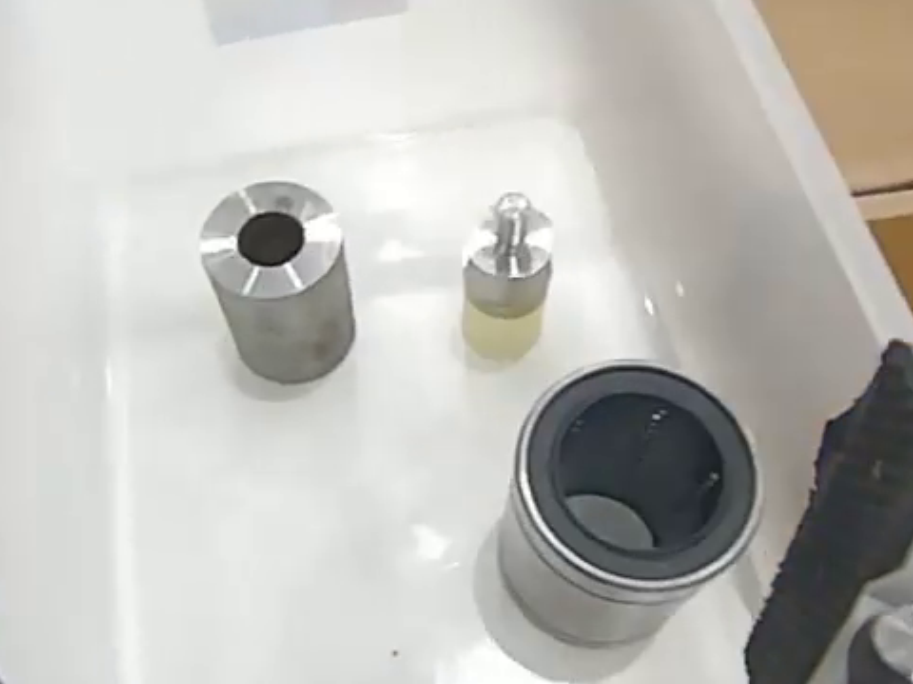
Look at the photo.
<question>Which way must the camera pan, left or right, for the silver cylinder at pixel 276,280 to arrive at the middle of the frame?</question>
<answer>Left</answer>
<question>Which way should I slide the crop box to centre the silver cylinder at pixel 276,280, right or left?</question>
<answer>Left</answer>
